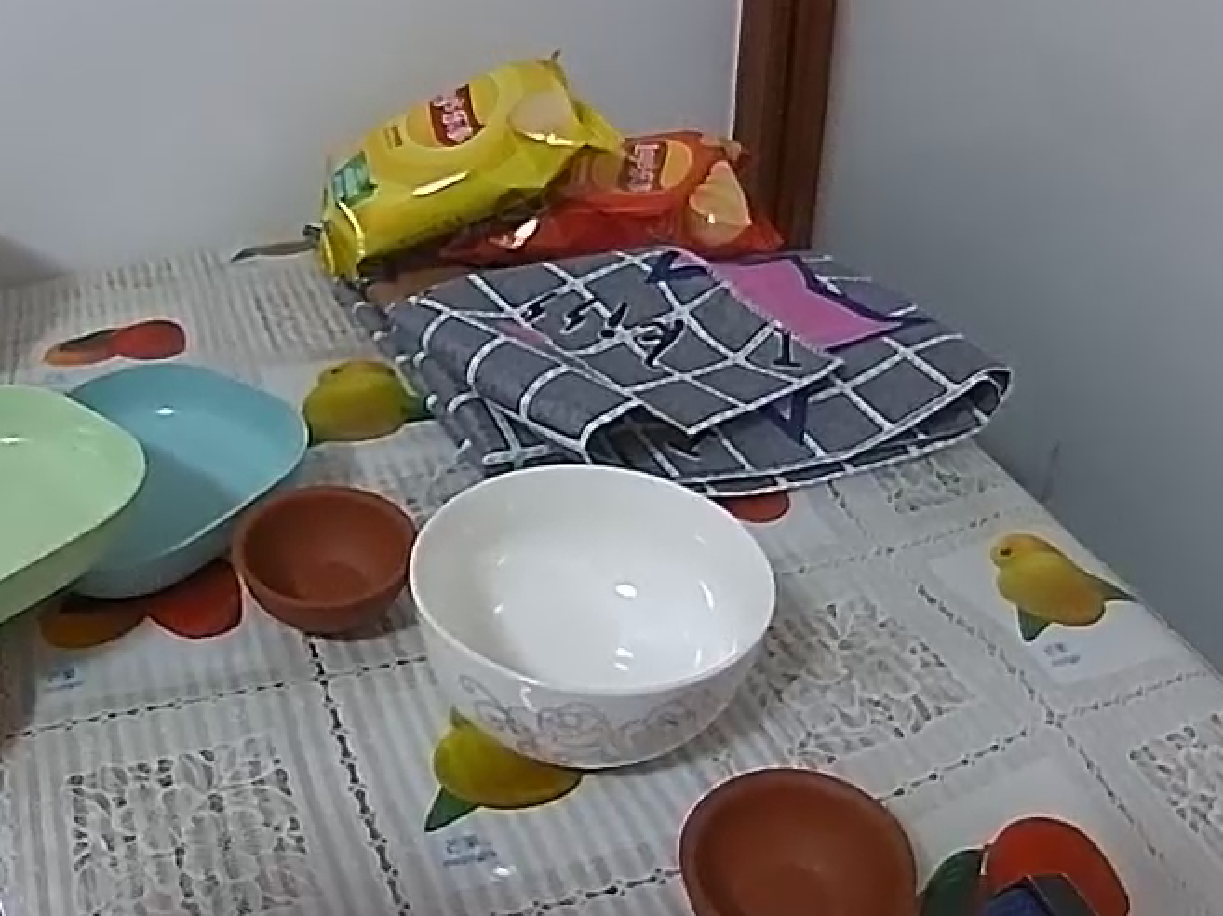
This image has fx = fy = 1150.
[request] between the glossy white bowl at pixel <598, 611> and the yellow snack bag at pixel <494, 140> which is further from camera
(a) the yellow snack bag
(b) the glossy white bowl
[reply] a
[request] What's the end-to-end length of the yellow snack bag at pixel <494, 140>?
(a) 168 millimeters
(b) 287 millimeters
(c) 491 millimeters
[reply] a
